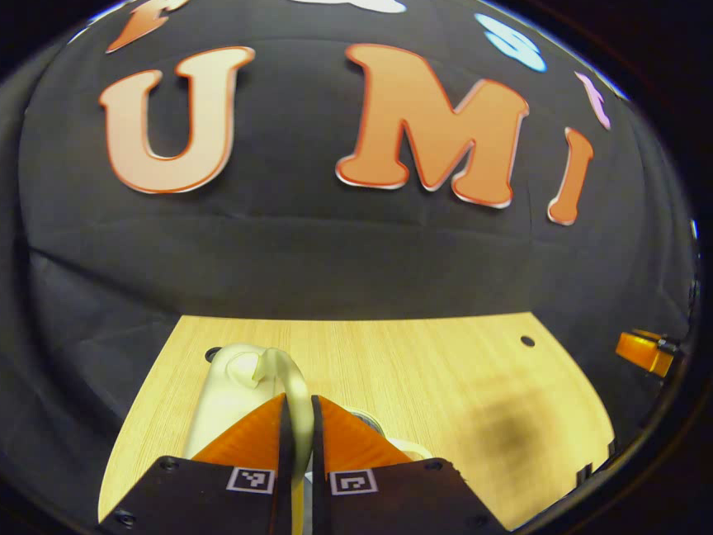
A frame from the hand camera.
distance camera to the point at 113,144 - 11.2 inches
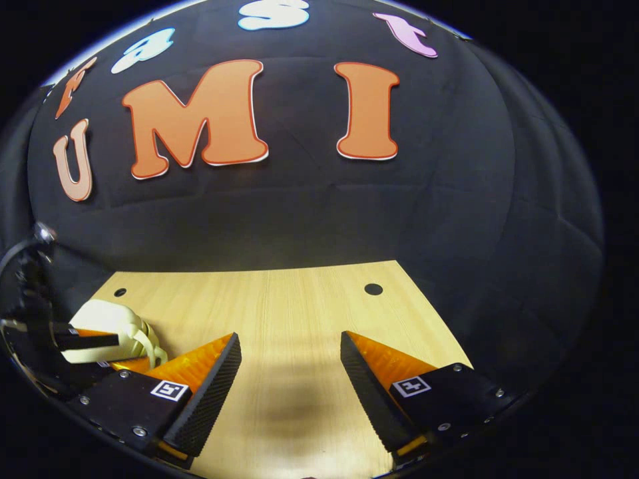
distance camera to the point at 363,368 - 3.8 inches
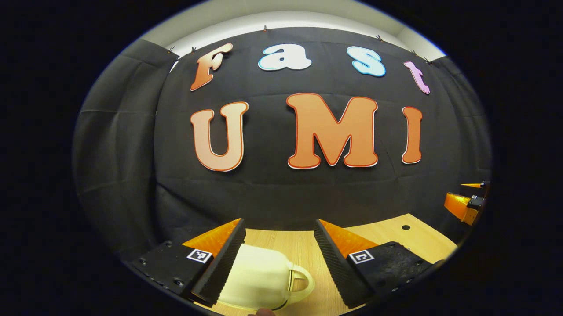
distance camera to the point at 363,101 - 18.2 inches
